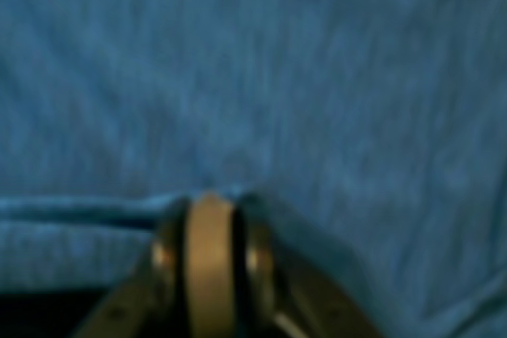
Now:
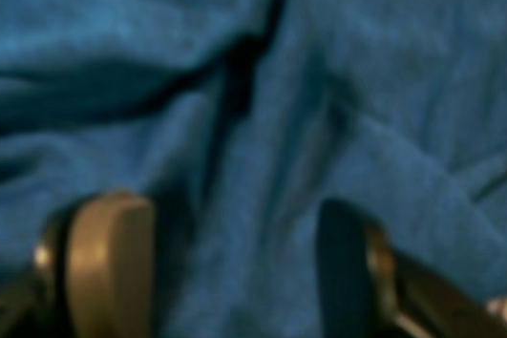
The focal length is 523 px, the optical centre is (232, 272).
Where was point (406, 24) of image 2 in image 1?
[381, 181]
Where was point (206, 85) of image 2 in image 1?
hidden
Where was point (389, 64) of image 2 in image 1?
[366, 218]
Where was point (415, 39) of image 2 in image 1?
[390, 195]
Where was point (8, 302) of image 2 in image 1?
on the gripper
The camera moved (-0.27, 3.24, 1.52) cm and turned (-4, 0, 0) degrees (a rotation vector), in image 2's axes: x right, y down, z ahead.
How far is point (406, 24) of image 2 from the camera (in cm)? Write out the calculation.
In image 1: (381, 181)
Lens distortion: small
Without the rotation = (381, 181) rotated by (4, 0, 0) degrees = (383, 143)
Disparity in y = 143 - 24 = 119 px
Pixels from centre = 143 - 272 = -129 px
Depth = (focal length * move down - pixels from centre * move ahead) / disparity = (523 * 3.24 - (-129) * 1.52) / 119 = (1694.52 - (-196.08)) / 119 = 1890.6 / 119 = 15.9 cm
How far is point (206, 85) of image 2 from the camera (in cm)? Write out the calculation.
In image 1: hidden, so can't triangulate
Estimated depth ~ 15.3 cm
